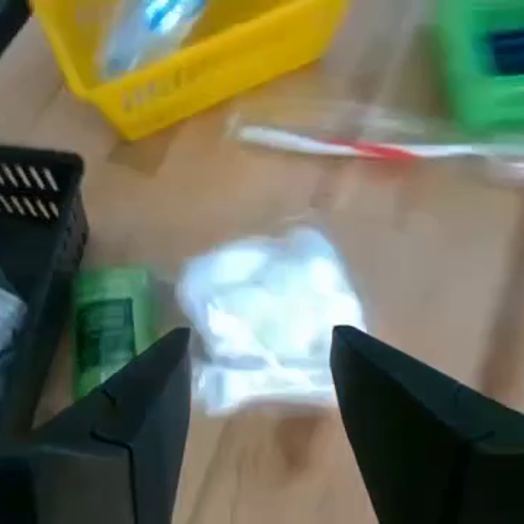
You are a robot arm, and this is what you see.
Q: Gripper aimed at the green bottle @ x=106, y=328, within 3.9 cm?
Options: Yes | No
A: No
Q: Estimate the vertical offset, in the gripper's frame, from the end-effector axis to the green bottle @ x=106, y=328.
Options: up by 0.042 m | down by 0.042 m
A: down by 0.042 m
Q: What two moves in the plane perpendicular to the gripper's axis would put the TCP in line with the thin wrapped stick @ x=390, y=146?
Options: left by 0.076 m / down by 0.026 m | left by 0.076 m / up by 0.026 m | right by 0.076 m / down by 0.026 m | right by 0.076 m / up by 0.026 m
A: right by 0.076 m / up by 0.026 m
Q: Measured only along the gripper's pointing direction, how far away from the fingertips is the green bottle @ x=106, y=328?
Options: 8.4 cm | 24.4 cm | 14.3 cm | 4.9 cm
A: 8.4 cm
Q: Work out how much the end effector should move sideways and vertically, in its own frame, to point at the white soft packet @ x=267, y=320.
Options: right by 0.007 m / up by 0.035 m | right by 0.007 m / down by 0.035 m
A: right by 0.007 m / down by 0.035 m
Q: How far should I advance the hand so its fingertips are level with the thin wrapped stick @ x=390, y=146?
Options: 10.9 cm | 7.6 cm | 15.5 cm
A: 15.5 cm
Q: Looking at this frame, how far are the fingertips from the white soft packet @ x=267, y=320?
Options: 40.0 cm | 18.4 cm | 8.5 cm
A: 8.5 cm
